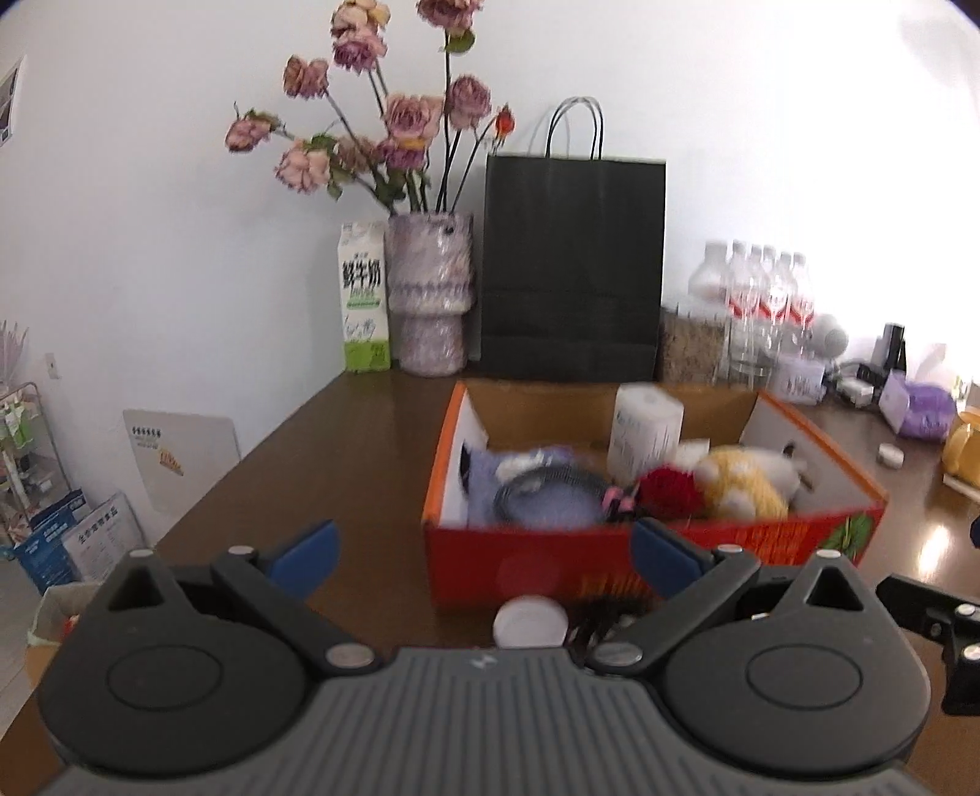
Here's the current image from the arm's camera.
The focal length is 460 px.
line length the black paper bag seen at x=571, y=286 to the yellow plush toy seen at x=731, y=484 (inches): 15
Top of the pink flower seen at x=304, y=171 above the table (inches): 13
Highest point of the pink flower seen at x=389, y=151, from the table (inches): 13
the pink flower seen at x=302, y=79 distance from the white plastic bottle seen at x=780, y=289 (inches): 31
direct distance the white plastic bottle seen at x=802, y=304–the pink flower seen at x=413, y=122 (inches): 26
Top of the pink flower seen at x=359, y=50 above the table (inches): 19
